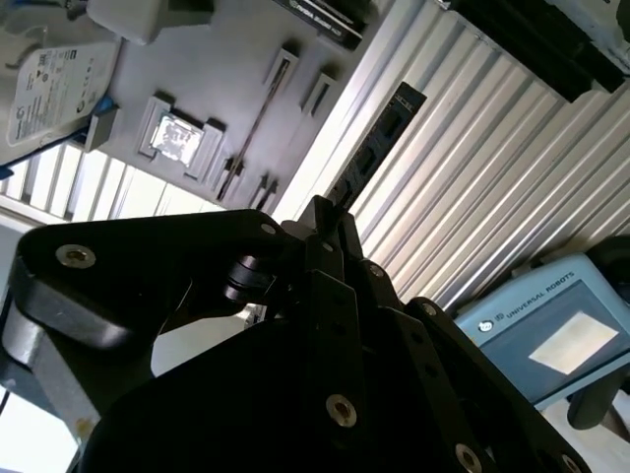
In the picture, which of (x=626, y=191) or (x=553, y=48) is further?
(x=626, y=191)

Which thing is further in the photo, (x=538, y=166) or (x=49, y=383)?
(x=538, y=166)

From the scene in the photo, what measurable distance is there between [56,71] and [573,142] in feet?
1.395

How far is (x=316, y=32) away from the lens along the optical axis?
0.998ft

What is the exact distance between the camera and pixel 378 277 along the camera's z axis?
0.121 meters

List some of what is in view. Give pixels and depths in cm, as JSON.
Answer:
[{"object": "teach pendant", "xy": [541, 330], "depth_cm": 43.6}, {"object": "ram", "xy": [379, 138], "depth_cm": 13.6}]

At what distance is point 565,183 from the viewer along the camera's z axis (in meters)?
0.385

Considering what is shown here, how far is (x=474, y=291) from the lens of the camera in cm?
44.9

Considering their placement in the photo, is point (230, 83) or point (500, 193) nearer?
point (230, 83)

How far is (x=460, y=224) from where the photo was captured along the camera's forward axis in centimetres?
40.5

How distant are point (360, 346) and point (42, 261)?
0.061 meters

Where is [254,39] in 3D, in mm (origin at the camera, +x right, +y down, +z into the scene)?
(-47, -155, 306)

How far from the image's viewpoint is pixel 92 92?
0.290 meters

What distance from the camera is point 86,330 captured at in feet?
0.218

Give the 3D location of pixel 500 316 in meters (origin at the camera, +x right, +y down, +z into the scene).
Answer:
(0.203, 0.088, 0.421)

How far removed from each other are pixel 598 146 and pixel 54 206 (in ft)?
1.741

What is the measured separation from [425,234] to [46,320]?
37.9 centimetres

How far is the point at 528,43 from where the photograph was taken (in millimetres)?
191
